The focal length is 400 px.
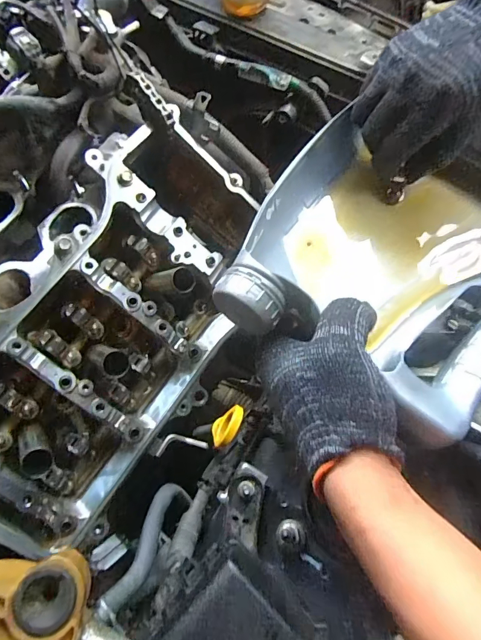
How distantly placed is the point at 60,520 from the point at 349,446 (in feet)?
0.979

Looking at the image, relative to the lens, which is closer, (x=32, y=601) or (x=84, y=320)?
(x=32, y=601)

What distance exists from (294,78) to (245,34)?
0.106 meters

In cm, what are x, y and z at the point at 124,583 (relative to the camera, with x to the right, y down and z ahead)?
(-7.8, 17.4, 26.4)

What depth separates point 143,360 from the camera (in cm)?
44.5

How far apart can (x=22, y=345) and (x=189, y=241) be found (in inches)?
8.15

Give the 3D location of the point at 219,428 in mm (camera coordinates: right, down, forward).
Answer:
(-17, 79, 298)

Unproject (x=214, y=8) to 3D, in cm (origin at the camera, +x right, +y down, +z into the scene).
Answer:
(-4.1, -47.0, 59.3)

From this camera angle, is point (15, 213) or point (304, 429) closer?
point (304, 429)

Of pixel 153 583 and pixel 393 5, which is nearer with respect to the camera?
pixel 153 583

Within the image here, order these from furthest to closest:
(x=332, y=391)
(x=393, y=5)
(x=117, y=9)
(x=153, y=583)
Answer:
(x=393, y=5)
(x=117, y=9)
(x=153, y=583)
(x=332, y=391)

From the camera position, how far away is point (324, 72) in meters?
0.558

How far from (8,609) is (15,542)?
23.0 centimetres

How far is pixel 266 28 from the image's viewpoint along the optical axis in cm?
57.4

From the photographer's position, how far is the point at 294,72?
0.568 meters

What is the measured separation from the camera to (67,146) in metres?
0.478

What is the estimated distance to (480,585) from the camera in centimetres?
20.9

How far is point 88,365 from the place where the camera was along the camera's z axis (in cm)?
44.6

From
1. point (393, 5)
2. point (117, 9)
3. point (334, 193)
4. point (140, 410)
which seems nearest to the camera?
point (334, 193)

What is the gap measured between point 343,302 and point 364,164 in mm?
203

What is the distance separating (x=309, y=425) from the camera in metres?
0.254

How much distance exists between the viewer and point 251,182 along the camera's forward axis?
20.92 inches

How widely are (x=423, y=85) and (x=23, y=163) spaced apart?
455 mm
